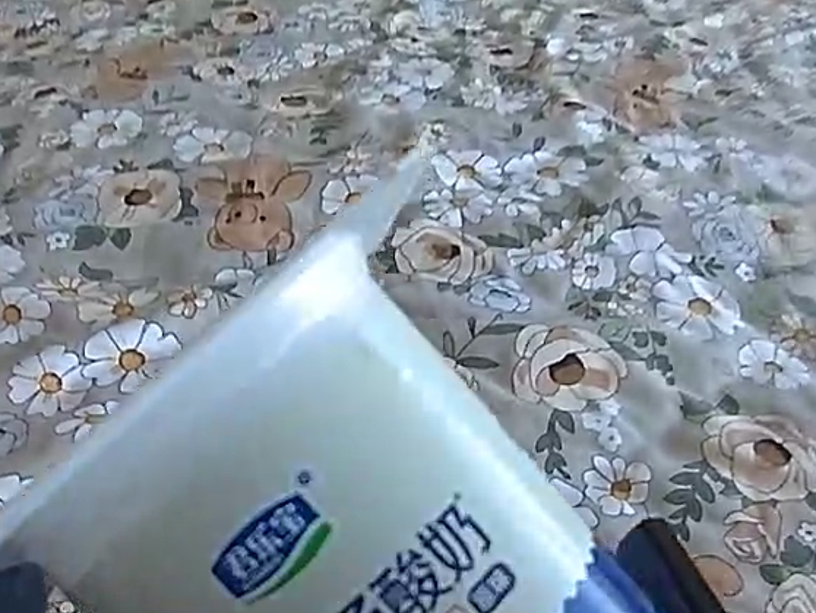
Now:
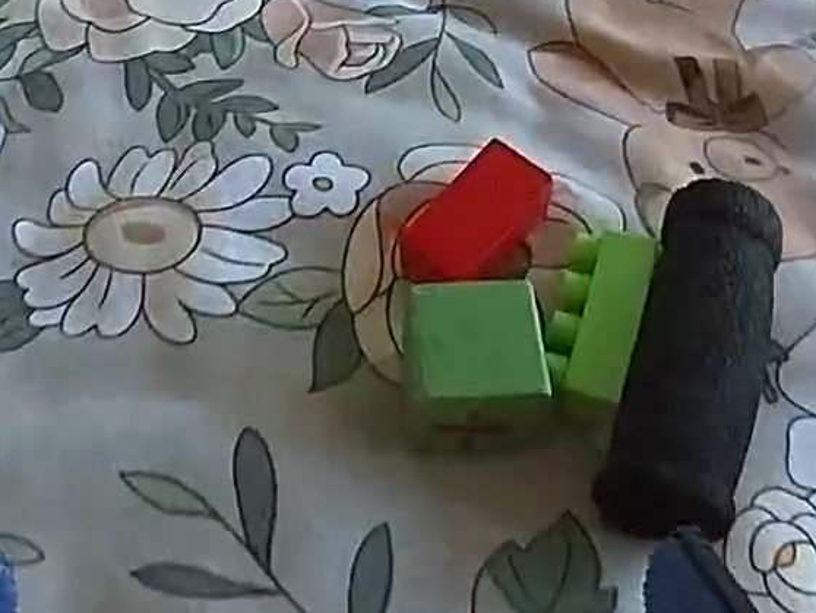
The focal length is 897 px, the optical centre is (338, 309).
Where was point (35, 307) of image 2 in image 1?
out of view
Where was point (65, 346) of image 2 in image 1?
out of view
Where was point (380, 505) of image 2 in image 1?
out of view
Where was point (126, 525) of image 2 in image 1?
out of view
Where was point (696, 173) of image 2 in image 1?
out of view
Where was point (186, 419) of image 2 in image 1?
out of view
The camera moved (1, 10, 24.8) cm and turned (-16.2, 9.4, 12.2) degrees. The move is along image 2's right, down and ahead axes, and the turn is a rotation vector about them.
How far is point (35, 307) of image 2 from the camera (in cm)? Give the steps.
Match in image 1: out of view, so can't triangulate
Estimated depth: about 23.3 cm
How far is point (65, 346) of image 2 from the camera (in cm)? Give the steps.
Match in image 1: out of view, so can't triangulate
Estimated depth: about 22.5 cm
